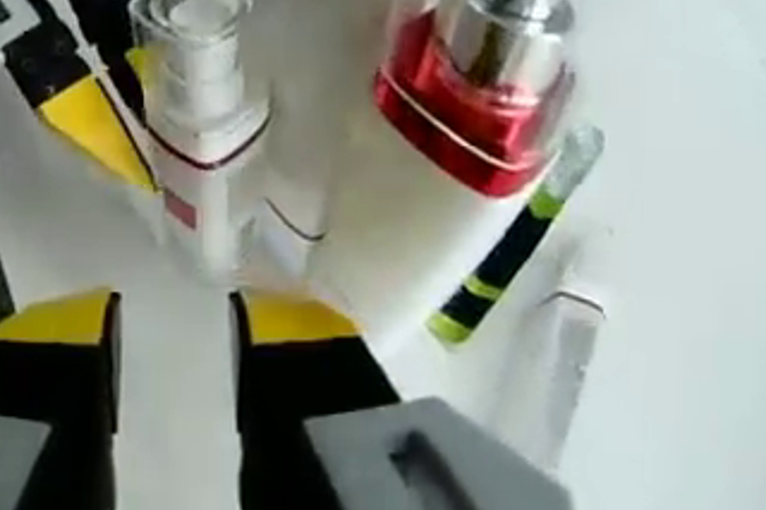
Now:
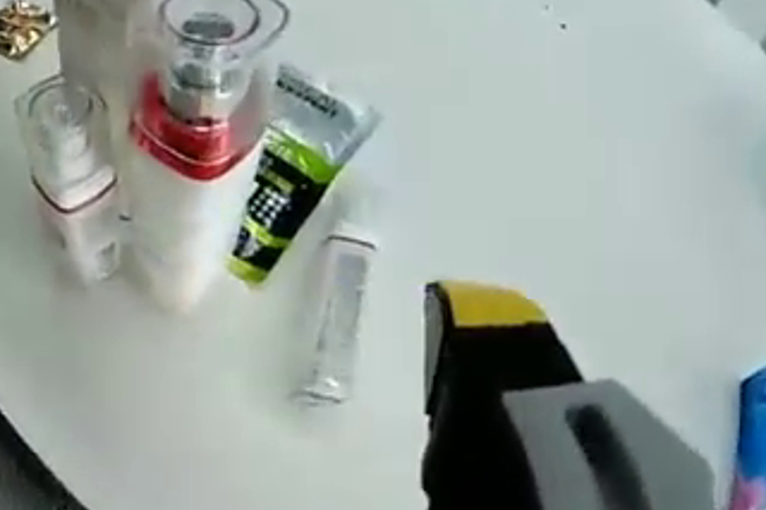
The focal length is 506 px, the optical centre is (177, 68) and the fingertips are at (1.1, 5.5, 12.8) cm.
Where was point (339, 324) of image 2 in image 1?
[558, 413]
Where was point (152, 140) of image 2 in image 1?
[407, 104]
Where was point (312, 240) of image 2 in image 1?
[527, 295]
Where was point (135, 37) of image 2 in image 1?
out of view
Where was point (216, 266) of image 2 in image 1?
[429, 310]
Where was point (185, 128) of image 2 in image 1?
[475, 93]
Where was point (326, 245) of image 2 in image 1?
[550, 303]
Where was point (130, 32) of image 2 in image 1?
out of view
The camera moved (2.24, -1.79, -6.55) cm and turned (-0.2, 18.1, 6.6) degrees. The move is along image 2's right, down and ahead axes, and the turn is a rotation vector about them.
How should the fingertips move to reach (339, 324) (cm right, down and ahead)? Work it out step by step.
In image 1: (558, 413)
Lens distortion: too large to triangulate
Depth by eye ≈ 19.6 cm
Right of the camera ≈ 7.2 cm
Down from the camera ≈ 11.4 cm
From the fingertips = (right, down, depth) - fingertips = (7.2, 11.4, 19.6) - (1.1, 5.5, 12.8) = (6.1, 5.9, 6.8) cm
Between the fingers? no
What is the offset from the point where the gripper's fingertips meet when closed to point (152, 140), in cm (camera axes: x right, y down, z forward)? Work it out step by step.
In image 1: (407, 104)
Lens distortion: too large to triangulate
Depth by eye ≈ 15.4 cm
Right of the camera = (x - centre x) * depth / focal length = (152 - 177) * 15.4 / 506 = -0.8 cm
Down from the camera = (y - centre y) * depth / focal length = (140 - 68) * 15.4 / 506 = 2.2 cm
From the fingertips = (right, down, depth) - fingertips = (-0.8, 2.2, 15.4) - (1.1, 5.5, 12.8) = (-1.9, -3.3, 2.6) cm
Between the fingers? no
